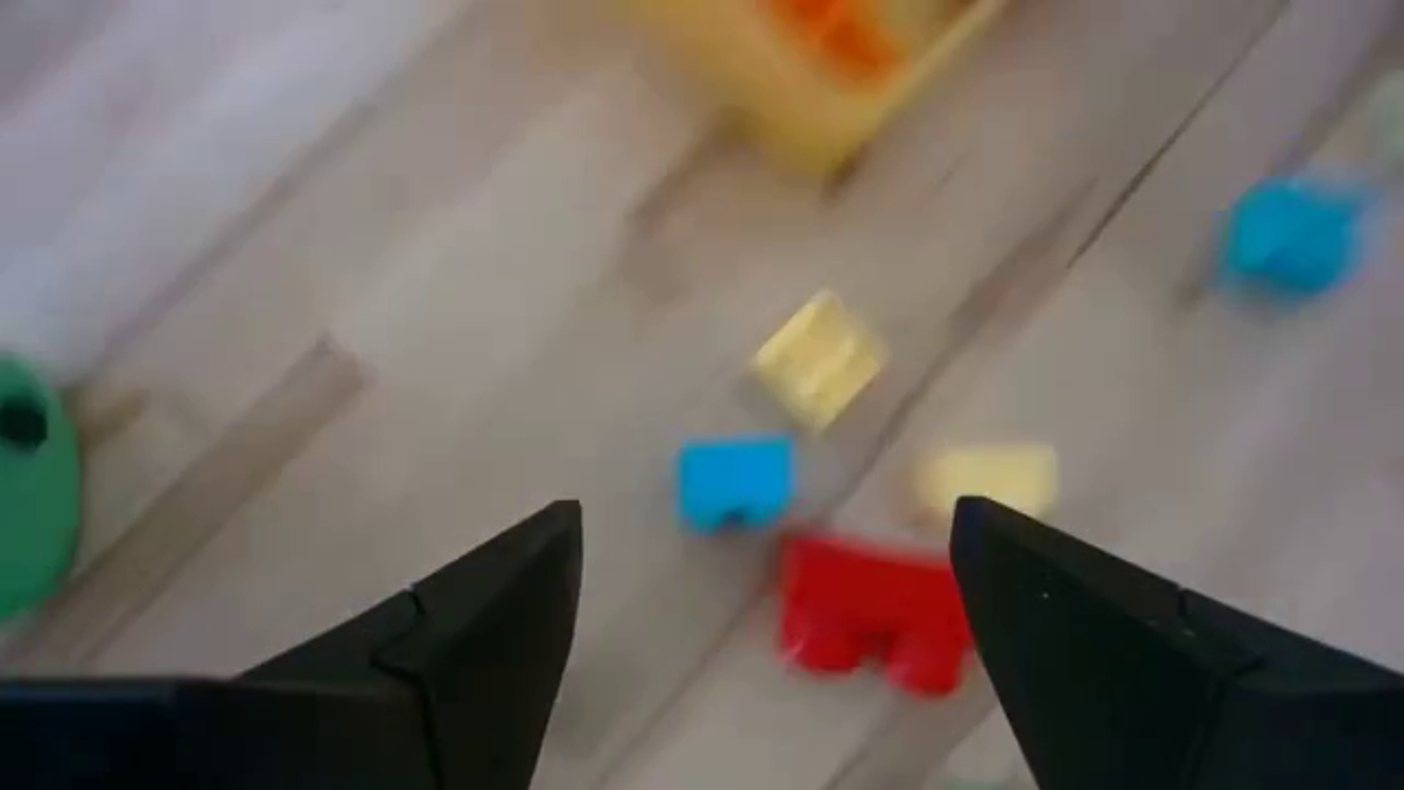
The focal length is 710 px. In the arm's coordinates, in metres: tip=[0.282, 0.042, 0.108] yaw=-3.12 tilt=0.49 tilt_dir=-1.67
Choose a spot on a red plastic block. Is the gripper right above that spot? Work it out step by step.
Red plastic block: pixel (880, 608)
Where the gripper would land: (724, 514)
Offset right in the image ≈ 0.044 m
Offset up in the image ≈ -0.027 m
Image right, in the arm's axes = (cos(yaw), sin(yaw)) = (cos(-3.12), sin(-3.12)) = (-1.000, -0.022)
Image up, in the arm's axes = (-sin(yaw), cos(yaw)) = (0.022, -1.000)
Move = offset right × image right + offset up × image up = 0.044 × (-1.000, -0.022) + (-0.027) × (0.022, -1.000) = (-0.045, 0.026) m
New position = tip + move = (0.282, 0.042) + (-0.045, 0.026) = (0.237, 0.068) m
Length of the move = √((-0.045)² + 0.026²) = 0.052 m
Lined up (within 0.02 m)? 0.052 ≥ 0.02, so no
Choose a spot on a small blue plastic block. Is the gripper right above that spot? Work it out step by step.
Small blue plastic block: pixel (736, 477)
Where the gripper would land: (724, 514)
Offset right in the image ≈ 0.003 m
Offset up in the image ≈ 0.011 m
Image right, in the arm's axes = (cos(yaw), sin(yaw)) = (cos(-3.12), sin(-3.12)) = (-1.000, -0.022)
Image up, in the arm's axes = (-sin(yaw), cos(yaw)) = (0.022, -1.000)
Move = offset right × image right + offset up × image up = 0.003 × (-1.000, -0.022) + 0.011 × (0.022, -1.000) = (-0.003, -0.011) m
New position = tip + move = (0.282, 0.042) + (-0.003, -0.011) = (0.279, 0.031) m
Length of the move = √((-0.003)² + (-0.011)²) = 0.011 m
Lined up (within 0.02 m)? 0.011 < 0.02, so yes
